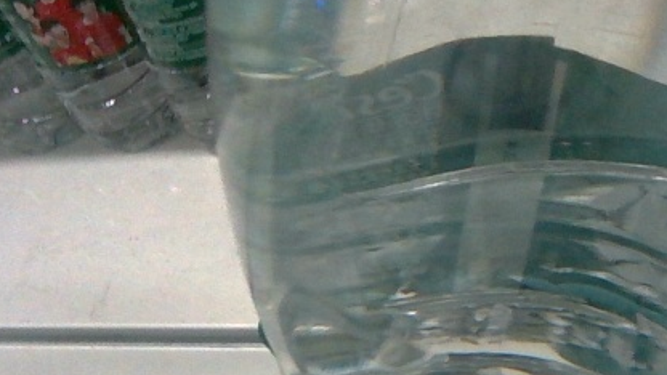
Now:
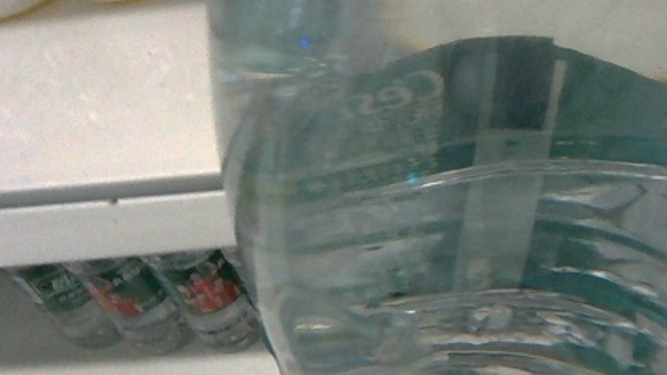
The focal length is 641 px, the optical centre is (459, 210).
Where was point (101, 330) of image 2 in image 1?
out of view
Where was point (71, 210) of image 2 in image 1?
out of view
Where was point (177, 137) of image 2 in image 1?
out of view
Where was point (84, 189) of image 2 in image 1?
out of view
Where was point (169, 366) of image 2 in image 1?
[38, 170]
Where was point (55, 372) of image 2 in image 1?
out of view
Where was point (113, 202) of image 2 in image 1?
out of view
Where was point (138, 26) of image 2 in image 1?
out of view
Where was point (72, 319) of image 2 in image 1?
out of view
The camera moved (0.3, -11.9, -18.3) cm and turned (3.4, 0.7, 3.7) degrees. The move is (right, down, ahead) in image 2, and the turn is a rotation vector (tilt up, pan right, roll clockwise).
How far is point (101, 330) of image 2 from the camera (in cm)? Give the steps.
Same point in image 1: out of view, so can't triangulate
Depth by eye ≈ 54.9 cm
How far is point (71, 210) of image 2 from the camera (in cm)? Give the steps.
Same point in image 1: out of view, so can't triangulate
Depth by eye ≈ 26.0 cm
